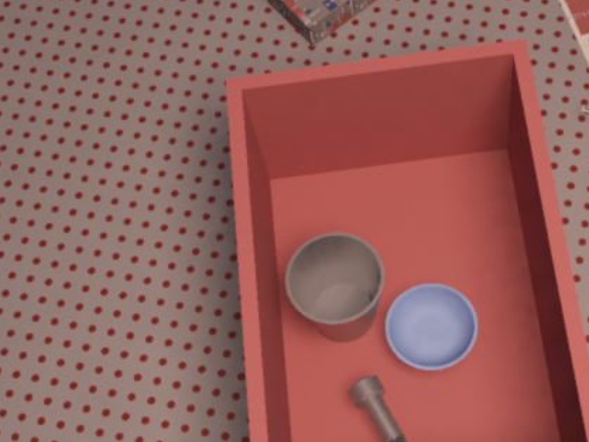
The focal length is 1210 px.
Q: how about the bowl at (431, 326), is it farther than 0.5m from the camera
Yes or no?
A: yes
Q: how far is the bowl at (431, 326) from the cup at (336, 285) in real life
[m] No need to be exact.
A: 0.10
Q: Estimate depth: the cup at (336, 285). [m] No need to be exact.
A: 1.12
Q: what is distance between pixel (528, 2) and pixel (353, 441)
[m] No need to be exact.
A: 0.50
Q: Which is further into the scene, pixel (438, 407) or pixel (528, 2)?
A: pixel (528, 2)
